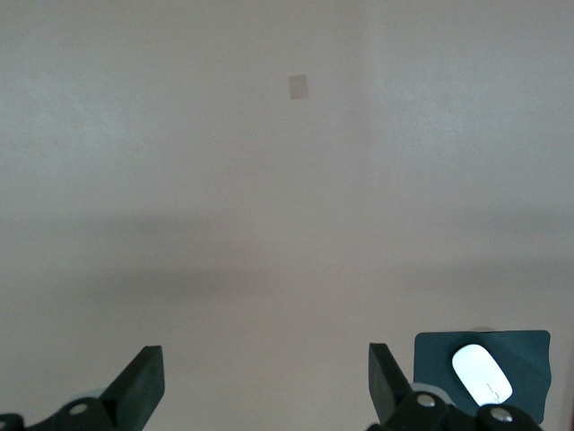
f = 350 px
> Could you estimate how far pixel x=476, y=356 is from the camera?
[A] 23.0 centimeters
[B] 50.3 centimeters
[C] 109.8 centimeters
B
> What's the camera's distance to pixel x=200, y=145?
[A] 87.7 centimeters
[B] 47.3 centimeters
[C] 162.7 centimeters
B
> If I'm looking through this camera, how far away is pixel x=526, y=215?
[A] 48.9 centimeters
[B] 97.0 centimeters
A
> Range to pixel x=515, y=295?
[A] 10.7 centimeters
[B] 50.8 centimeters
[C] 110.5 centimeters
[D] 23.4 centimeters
B
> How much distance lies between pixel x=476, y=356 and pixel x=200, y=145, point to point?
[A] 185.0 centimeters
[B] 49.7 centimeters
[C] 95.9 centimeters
B
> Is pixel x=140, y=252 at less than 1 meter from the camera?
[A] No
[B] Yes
B
